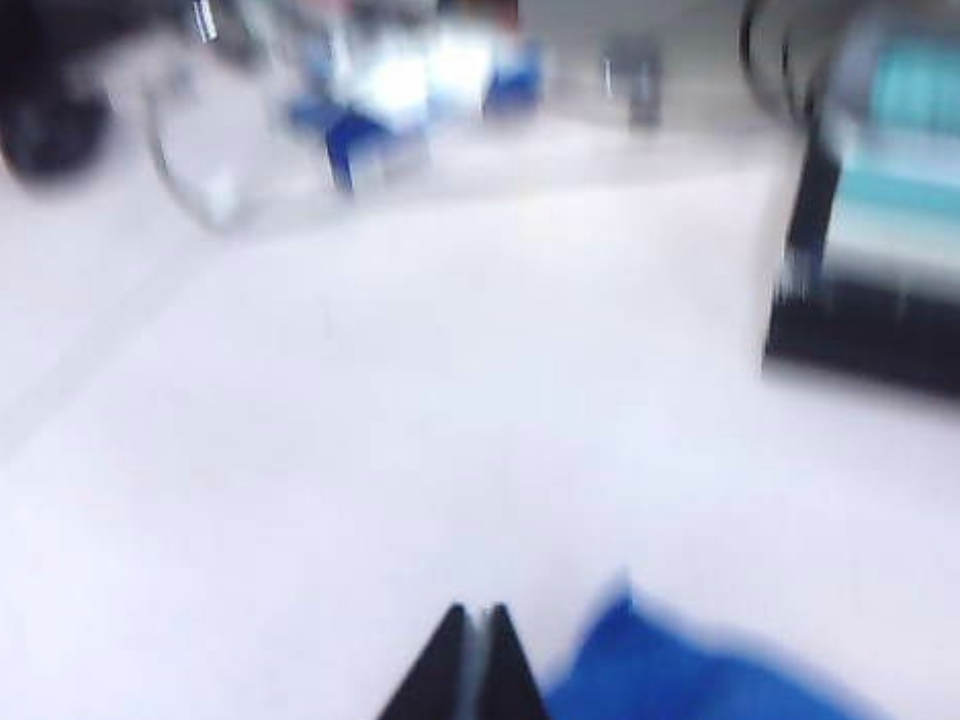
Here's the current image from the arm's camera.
What's the forward offset of the rag at pixel <717, 698> from the fingertips along the tool axis, in centimeters?
Answer:
11.2cm
how much do we shift the wrist sideways to center the fingers on the rag at pixel <717, 698>
[centimeters]
Answer:
5.4cm right
